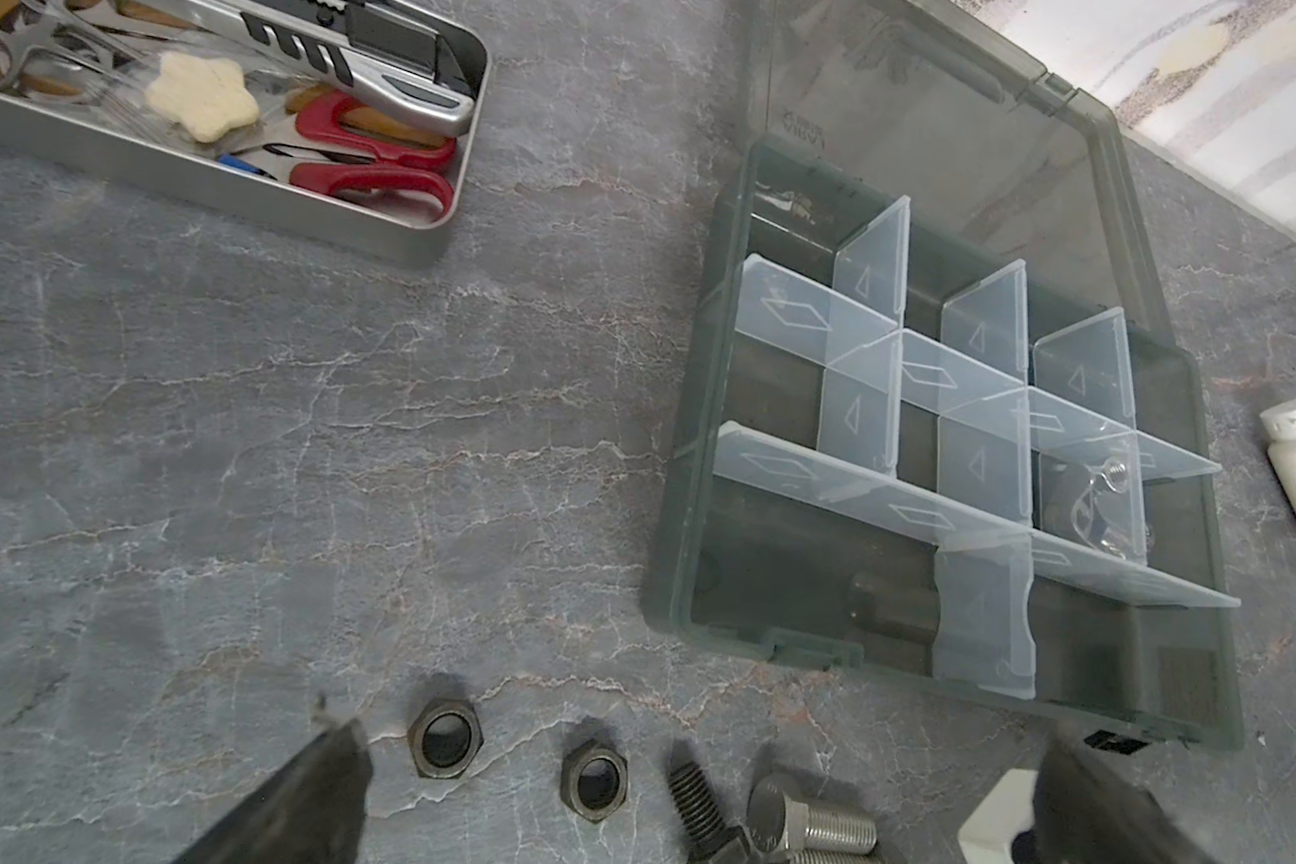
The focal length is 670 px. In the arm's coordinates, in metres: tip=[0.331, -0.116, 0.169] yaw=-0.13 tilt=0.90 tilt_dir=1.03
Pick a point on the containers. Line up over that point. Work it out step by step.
Containers: pixel (860, 402)
Where the gripper would land: (483, 686)
Error right in the image ≈ 0.140 m
Error up in the image ≈ 0.102 m
Image right, in the arm's axes = (cos(yaw), sin(yaw)) = (cos(-0.13), sin(-0.13)) = (0.992, -0.130)
Image up, in the arm's axes = (-sin(yaw), cos(yaw)) = (0.130, 0.992)
Move = error right × image right + error up × image up = 0.140 × (0.992, -0.130) + 0.102 × (0.130, 0.992) = (0.152, 0.083) m
New position = tip + move = (0.331, -0.116) + (0.152, 0.083) = (0.483, -0.033) m
Distance to move = √(0.152² + 0.083²) = 0.173 m
Already lined up (within 0.02 m)? 0.173 ≥ 0.02, so no
